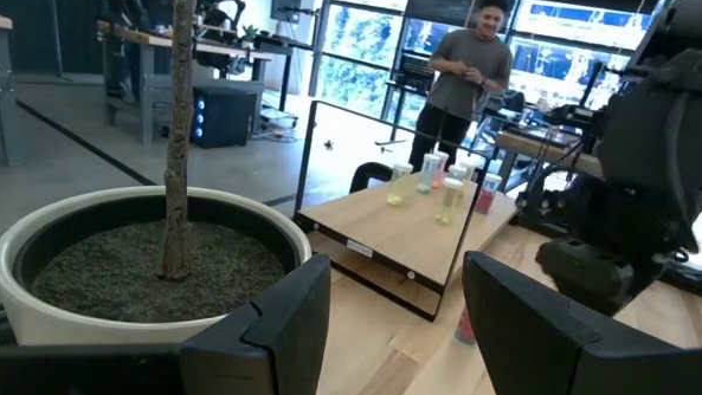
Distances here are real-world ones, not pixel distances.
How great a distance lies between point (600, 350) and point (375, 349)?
1.006 ft

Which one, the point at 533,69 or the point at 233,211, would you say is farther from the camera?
the point at 533,69

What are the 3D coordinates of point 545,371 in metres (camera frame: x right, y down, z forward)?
(0.034, 0.030, 0.065)

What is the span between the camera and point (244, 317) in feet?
0.223

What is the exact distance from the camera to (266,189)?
2673 mm

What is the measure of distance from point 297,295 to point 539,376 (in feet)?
0.155

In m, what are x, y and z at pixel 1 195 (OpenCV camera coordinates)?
(-1.755, -0.008, 1.955)

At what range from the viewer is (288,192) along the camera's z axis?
271.2 cm

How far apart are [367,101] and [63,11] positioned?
10.235ft

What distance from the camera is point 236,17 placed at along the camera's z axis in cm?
342.3

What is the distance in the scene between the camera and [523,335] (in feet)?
0.235

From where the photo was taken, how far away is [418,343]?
0.356 meters

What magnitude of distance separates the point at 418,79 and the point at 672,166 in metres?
4.319

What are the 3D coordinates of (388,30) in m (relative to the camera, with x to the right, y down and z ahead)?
(0.427, -1.884, 4.322)

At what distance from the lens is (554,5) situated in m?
3.695

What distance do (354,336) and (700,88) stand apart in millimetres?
303

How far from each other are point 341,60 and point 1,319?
4654mm

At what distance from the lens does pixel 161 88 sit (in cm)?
310.6

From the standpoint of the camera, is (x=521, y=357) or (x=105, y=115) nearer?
(x=521, y=357)

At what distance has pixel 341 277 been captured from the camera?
43.5 cm

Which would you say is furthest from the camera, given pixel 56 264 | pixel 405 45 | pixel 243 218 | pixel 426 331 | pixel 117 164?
pixel 405 45

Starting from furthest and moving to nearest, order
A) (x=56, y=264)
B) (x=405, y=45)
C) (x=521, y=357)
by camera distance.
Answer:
1. (x=405, y=45)
2. (x=56, y=264)
3. (x=521, y=357)

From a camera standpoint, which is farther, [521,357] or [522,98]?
[522,98]
